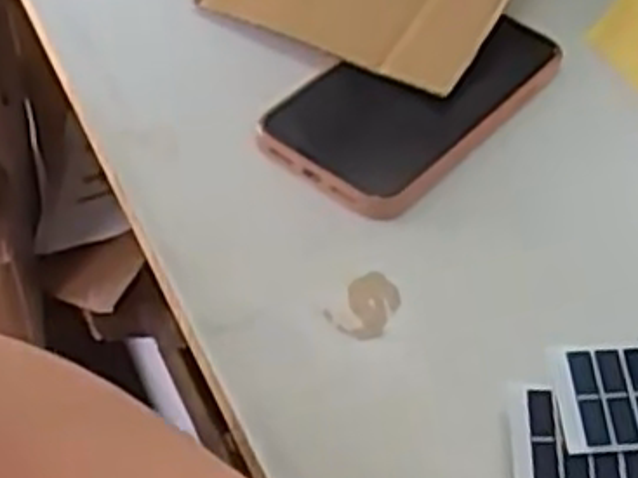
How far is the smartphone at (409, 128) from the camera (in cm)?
51.1
